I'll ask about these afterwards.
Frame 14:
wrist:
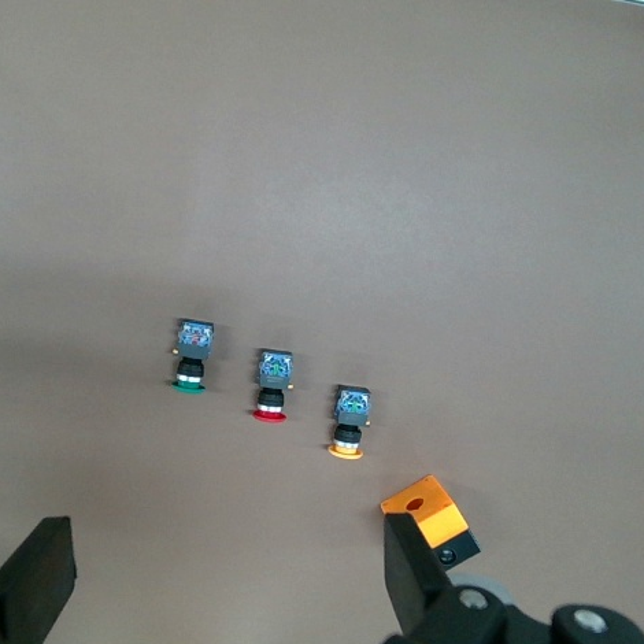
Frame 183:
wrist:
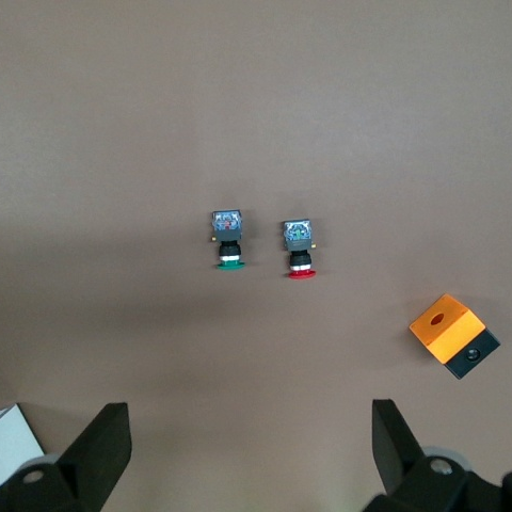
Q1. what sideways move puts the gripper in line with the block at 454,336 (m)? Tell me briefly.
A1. Should be 0.231 meters right.

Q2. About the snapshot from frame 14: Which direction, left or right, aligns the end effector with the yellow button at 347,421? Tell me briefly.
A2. Easy: right.

